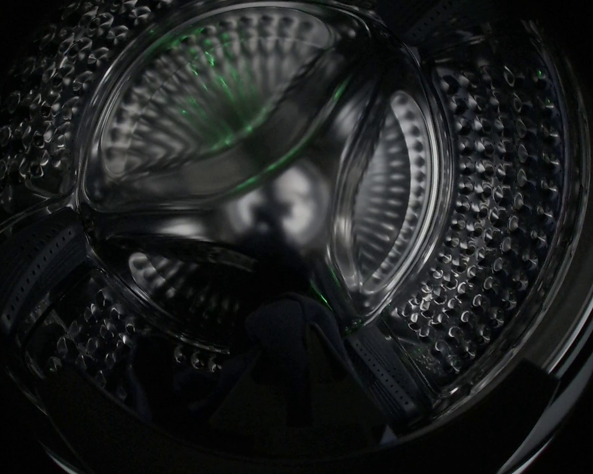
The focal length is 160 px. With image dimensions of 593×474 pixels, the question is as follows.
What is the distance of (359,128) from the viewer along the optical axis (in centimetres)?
12.8

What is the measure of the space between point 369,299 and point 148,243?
0.323 metres

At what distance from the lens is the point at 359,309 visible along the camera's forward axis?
24.9 cm

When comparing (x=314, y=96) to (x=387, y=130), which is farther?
(x=387, y=130)

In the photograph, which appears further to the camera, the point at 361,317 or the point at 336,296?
the point at 361,317

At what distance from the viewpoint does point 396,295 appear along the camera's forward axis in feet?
0.826

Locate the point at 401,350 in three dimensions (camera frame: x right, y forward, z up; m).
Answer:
(0.164, 0.196, -0.178)

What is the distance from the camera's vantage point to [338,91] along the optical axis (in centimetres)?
11.3

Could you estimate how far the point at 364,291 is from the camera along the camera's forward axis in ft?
0.802

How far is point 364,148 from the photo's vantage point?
13.8cm

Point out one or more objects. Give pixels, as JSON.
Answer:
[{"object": "drum", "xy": [495, 183]}]

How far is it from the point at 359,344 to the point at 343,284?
0.109 m

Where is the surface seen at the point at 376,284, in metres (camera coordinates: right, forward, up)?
(0.134, 0.253, -0.079)

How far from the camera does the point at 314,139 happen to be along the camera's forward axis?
4.85 inches

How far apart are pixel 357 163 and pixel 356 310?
221 millimetres

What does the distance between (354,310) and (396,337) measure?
8.7 centimetres

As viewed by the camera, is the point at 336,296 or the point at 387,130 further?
the point at 336,296

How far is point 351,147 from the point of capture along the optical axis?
0.433ft
